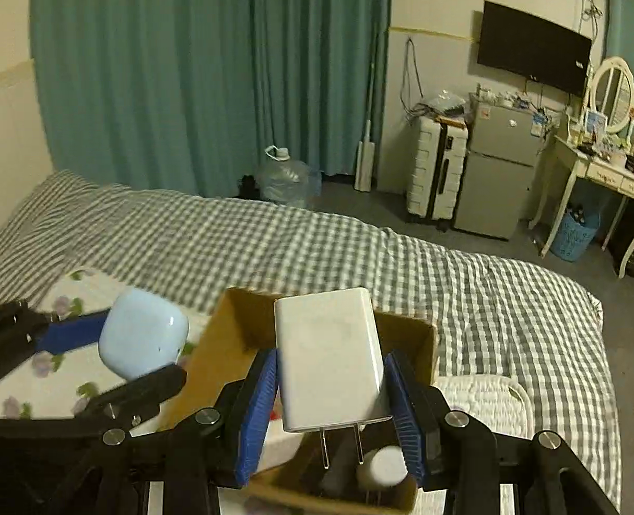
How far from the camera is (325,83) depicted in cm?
196.4

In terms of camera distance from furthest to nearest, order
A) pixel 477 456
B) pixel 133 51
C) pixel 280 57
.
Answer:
pixel 280 57 > pixel 133 51 > pixel 477 456

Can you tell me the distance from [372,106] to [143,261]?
1.91 metres

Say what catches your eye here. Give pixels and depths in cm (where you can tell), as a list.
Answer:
- dressing table [605,168]
- case [142,332]: 13.9 cm
- grey checked bedspread [333,246]: 52.3 cm
- water jug [286,178]
- white wall charger [328,356]: 11.5 cm
- small fridge [500,173]: 155.0 cm

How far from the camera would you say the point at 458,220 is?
1.79 meters

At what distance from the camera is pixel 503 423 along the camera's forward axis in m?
0.28

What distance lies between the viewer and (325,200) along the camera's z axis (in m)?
2.17

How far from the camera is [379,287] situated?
471 mm

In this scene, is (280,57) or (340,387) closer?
(340,387)

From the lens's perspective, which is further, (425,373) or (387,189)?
(387,189)

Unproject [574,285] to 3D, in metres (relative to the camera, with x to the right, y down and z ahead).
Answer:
(0.489, 0.046, 0.468)

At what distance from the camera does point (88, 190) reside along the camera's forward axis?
788mm

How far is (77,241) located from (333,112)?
189.0 centimetres

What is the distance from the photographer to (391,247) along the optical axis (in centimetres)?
53.4

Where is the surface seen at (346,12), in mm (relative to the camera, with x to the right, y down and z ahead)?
(169, -1606, 1649)

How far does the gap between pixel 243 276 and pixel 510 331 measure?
0.40 metres

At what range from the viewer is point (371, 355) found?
4.47 inches

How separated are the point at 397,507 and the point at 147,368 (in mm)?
220
